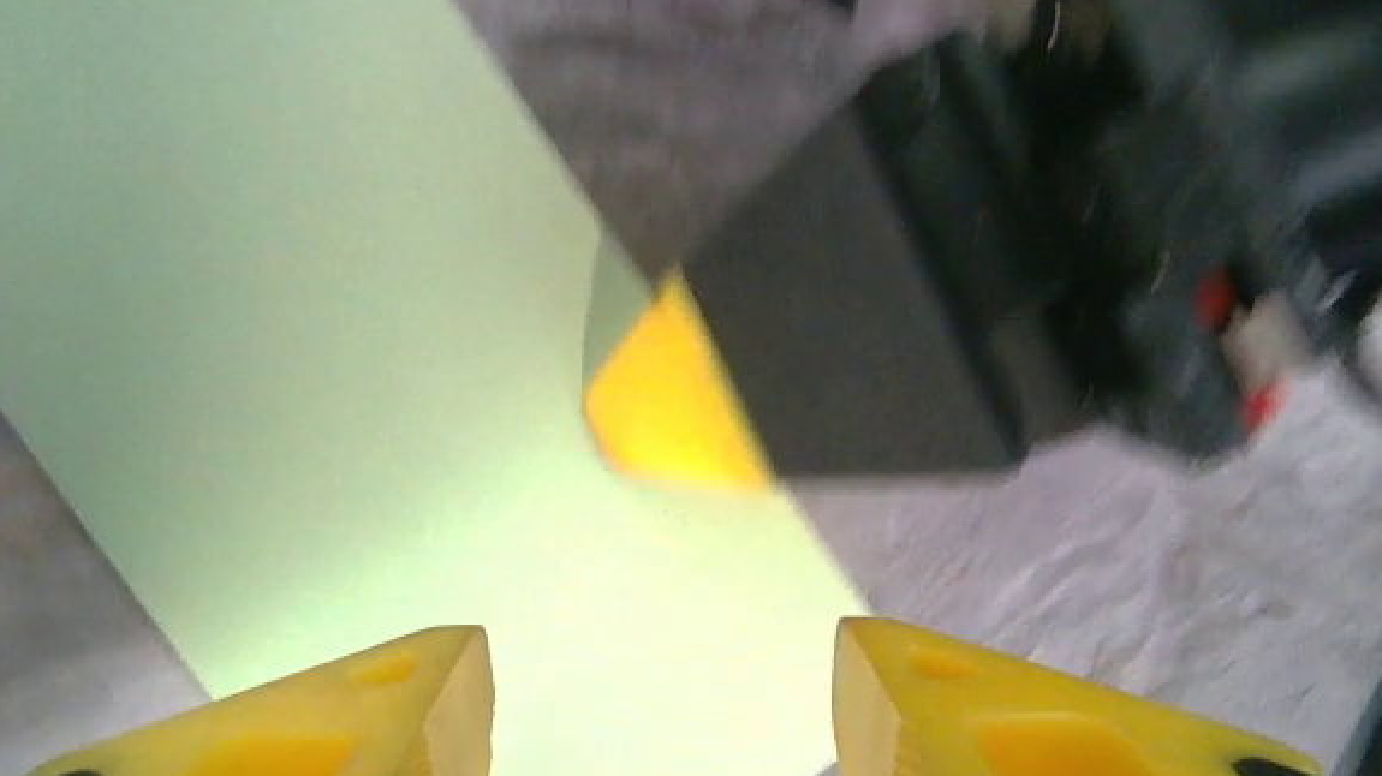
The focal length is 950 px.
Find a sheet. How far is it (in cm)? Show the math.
Pixel: (296, 294)
Edge pixels: (99, 544), (592, 209)
Apparent span = sqrt((592 - 99)^2 + (544 - 209)^2) = 596 px
True span ≈ 10.8 cm
Distance from the camera = focal length * true span / apparent span = 950 * 10.8 / 596 = 17.2 cm
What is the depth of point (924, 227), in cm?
13.5
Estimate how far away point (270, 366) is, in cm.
16.5
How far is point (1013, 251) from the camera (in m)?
0.136
